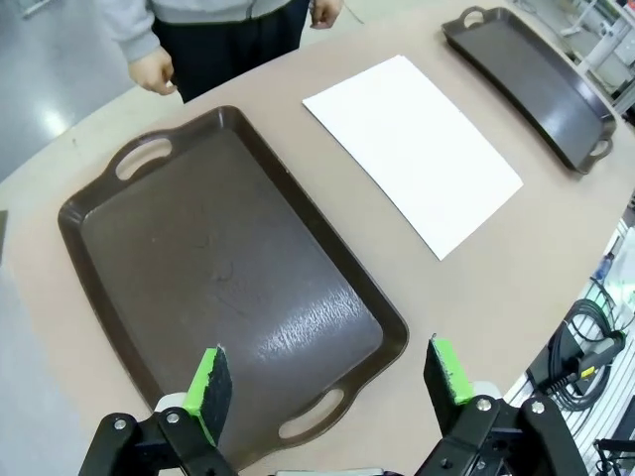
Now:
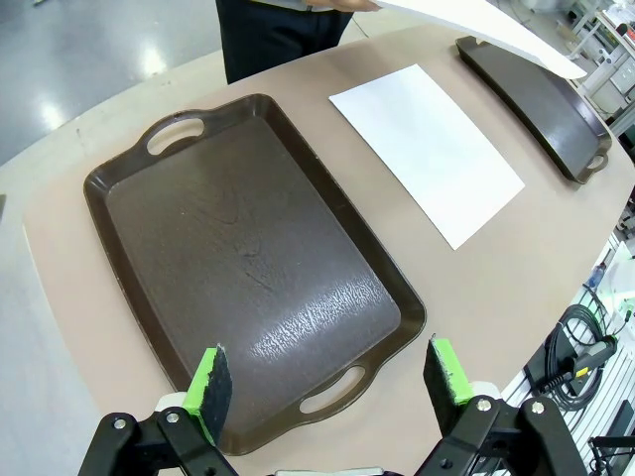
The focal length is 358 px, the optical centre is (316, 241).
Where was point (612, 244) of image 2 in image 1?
[621, 231]
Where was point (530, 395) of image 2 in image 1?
[532, 396]
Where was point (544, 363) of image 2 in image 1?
[547, 363]
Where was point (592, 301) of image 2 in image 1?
[600, 295]
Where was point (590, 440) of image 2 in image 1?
[596, 442]
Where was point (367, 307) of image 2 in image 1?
[346, 327]
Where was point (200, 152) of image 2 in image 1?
[170, 173]
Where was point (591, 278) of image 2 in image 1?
[598, 270]
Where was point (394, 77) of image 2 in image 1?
[374, 72]
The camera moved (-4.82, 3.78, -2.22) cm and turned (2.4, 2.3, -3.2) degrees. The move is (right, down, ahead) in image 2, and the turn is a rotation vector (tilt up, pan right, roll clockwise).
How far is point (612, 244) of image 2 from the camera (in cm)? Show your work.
Match in image 1: (621, 231)
Lens distortion: too large to triangulate
Depth ≈ 71.8 cm
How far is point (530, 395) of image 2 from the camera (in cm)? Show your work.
Match in image 1: (532, 396)
Lens distortion: too large to triangulate
Depth ≈ 56.2 cm
